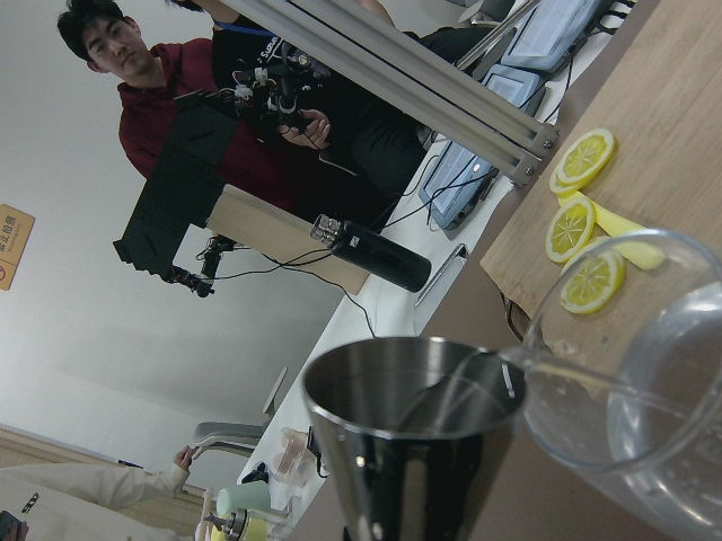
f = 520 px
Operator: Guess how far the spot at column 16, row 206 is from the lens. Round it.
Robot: 236 centimeters
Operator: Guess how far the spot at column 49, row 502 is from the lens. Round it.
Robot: 146 centimeters
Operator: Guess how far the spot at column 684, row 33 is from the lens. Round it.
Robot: 43 centimeters
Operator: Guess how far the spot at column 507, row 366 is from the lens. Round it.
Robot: 18 centimeters
